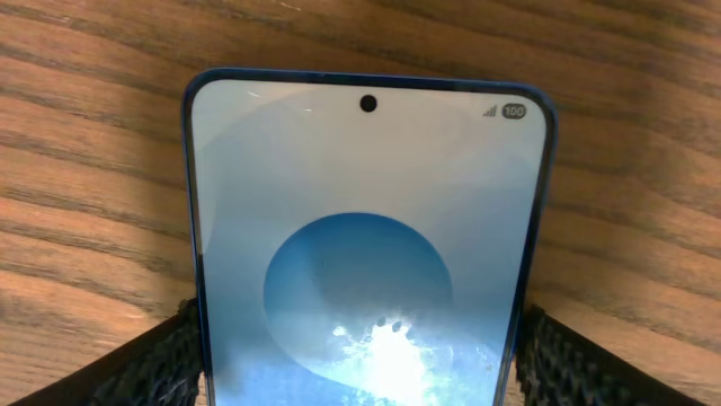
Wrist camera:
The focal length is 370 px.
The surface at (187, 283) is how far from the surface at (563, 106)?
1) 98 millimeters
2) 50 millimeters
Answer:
1
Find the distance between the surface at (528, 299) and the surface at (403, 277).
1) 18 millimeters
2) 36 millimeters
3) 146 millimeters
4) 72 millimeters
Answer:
2
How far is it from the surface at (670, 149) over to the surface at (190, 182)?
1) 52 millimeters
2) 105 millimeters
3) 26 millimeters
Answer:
2
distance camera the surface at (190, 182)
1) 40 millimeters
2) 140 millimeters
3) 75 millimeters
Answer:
3
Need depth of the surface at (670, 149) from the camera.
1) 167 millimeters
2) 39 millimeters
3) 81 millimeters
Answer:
3
